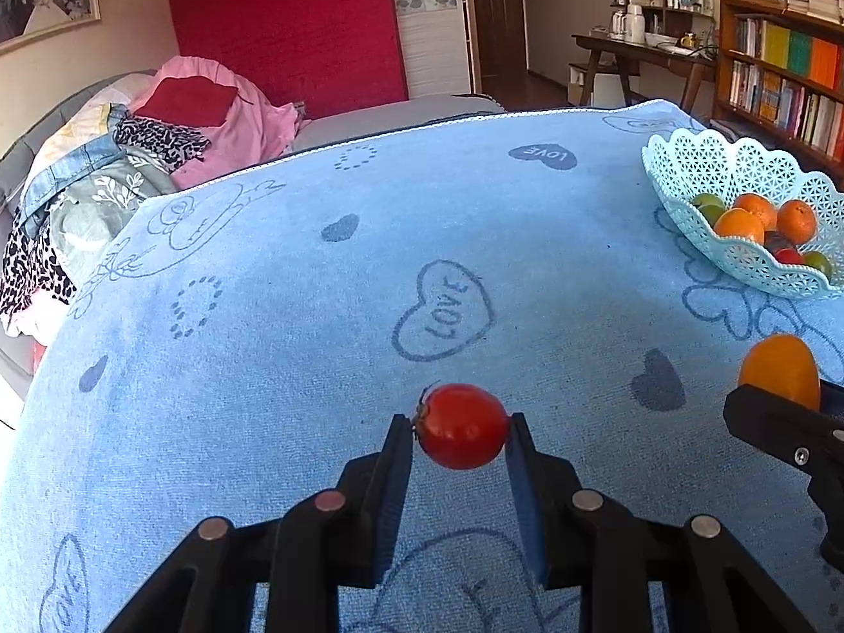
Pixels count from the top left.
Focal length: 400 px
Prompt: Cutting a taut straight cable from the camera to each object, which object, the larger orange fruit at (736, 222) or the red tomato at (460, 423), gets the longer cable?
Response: the larger orange fruit

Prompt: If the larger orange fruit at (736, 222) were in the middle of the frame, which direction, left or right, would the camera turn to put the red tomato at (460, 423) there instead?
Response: left

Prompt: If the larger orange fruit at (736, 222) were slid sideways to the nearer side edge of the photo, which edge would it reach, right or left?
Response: right

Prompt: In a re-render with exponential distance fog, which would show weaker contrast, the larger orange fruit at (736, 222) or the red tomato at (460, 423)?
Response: the larger orange fruit

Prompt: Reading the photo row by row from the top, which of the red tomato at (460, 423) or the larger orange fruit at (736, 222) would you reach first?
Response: the larger orange fruit

